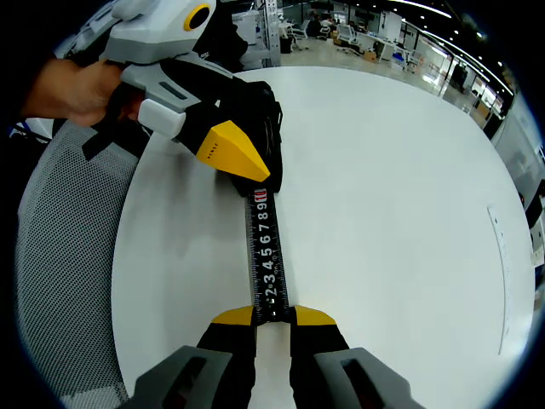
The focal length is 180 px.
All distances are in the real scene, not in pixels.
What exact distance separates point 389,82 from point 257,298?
1.727ft

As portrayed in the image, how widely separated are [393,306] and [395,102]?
0.348 meters

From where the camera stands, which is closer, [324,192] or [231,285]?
[231,285]

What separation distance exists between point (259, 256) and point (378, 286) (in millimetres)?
102

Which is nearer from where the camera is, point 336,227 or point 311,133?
point 336,227

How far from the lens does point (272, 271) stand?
0.375 feet

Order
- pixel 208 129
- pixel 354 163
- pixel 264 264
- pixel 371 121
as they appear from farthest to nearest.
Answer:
1. pixel 371 121
2. pixel 354 163
3. pixel 264 264
4. pixel 208 129

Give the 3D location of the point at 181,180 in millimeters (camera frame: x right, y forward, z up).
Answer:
(-108, 186, 42)

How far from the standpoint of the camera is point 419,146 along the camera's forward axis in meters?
0.188

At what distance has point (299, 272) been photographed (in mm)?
136

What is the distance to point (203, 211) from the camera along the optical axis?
16.5 centimetres

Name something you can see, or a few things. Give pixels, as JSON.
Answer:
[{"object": "black tape measure case", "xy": [256, 115]}, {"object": "grey mesh chair", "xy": [60, 256]}]

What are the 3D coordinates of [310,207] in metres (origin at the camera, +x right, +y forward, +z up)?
(0.031, 0.159, 0.008)

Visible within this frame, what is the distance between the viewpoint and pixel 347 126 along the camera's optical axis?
201 millimetres

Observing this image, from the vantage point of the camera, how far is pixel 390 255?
0.442ft

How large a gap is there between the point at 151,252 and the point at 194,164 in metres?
0.113

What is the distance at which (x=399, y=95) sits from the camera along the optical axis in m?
0.258

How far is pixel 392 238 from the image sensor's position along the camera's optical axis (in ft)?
0.462
